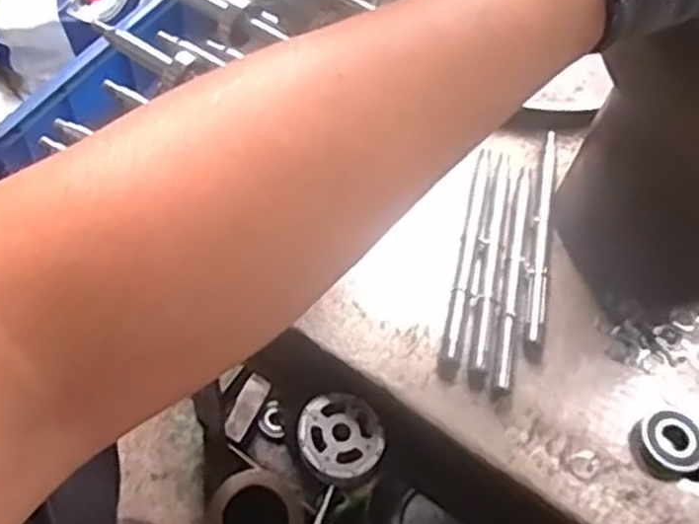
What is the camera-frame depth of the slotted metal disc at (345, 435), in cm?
48.5
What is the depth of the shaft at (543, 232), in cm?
52.0
